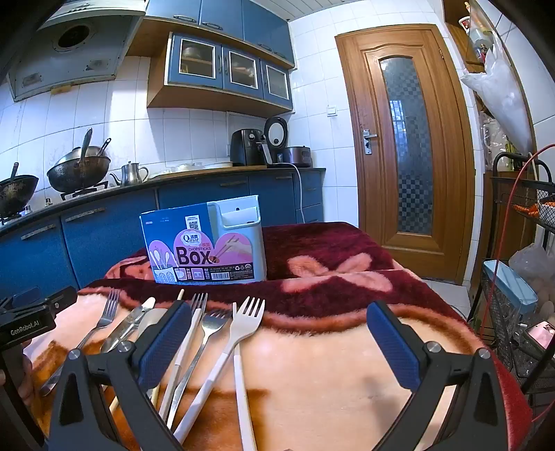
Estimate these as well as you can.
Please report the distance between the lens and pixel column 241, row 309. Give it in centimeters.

20.7 centimeters, roughly.

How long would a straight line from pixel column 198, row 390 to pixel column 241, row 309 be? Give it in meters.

Estimated: 0.099 meters.

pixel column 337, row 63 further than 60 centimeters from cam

Yep

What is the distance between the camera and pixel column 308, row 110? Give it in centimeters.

It's 145.9 centimeters away.

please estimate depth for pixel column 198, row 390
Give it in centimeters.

Close to 11.8 centimeters.

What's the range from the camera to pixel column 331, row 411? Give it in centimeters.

About 9.6 centimeters.

